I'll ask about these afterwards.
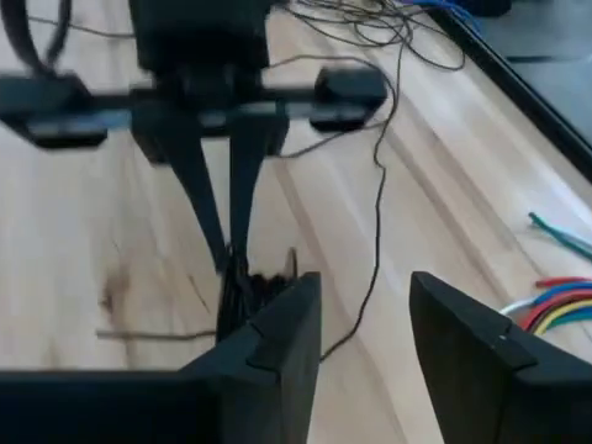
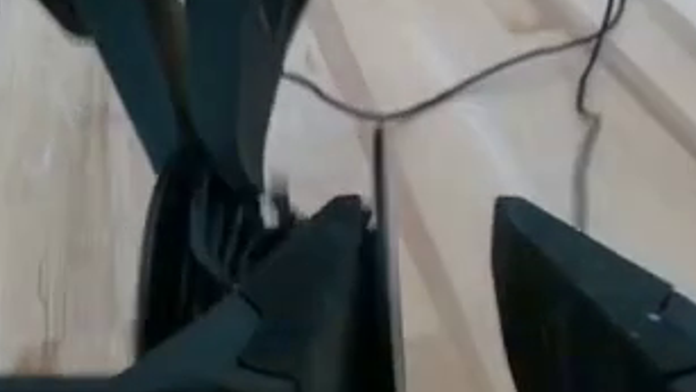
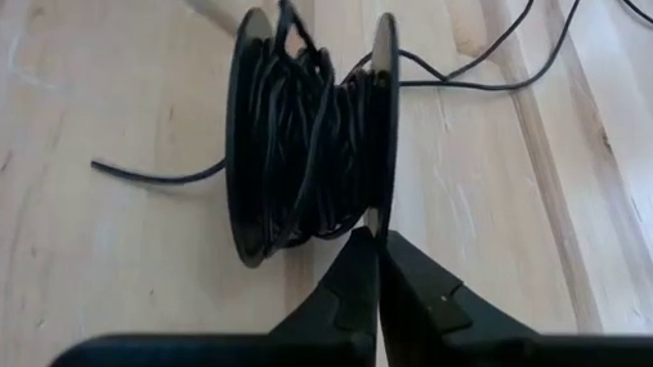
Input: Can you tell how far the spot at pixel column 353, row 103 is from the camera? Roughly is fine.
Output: 11 cm
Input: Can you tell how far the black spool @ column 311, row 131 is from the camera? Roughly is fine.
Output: 10 cm
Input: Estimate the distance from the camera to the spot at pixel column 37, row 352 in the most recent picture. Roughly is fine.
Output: 11 cm
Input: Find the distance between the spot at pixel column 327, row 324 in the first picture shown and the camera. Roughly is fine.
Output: 25 cm
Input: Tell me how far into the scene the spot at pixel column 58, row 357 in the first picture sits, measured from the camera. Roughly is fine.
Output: 22 cm
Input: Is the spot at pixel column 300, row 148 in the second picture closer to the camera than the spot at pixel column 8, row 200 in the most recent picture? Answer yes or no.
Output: no
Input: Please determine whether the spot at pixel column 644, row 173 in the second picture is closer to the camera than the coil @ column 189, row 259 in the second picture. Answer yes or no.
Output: no
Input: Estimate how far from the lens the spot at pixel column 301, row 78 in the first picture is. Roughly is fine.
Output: 40 cm
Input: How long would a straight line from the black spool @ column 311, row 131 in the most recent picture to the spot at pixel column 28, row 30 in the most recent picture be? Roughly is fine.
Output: 11 cm
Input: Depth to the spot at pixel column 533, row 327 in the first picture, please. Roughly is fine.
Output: 25 cm
